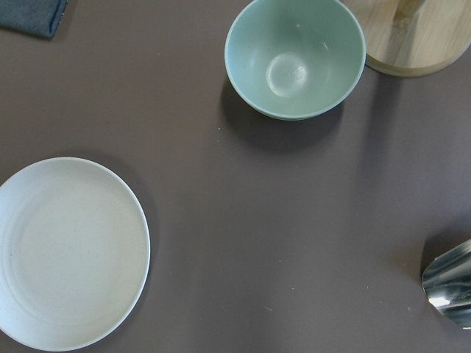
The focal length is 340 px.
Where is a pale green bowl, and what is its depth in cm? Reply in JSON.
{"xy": [295, 53], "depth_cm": 37.7}
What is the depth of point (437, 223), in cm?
34.8
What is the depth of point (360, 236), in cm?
35.3
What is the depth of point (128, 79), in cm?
40.3
